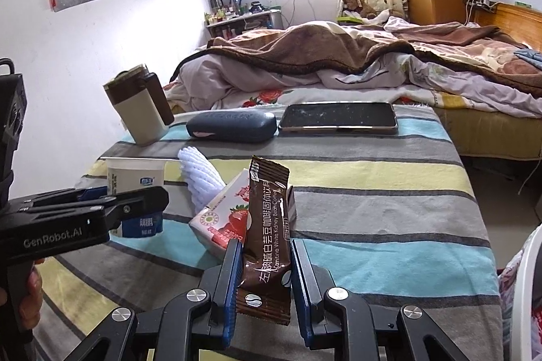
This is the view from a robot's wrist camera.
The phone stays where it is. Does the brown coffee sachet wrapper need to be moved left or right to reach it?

Right

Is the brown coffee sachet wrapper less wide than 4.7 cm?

Yes

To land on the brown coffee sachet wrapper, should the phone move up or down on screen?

Down

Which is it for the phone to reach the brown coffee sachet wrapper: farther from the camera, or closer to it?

Closer

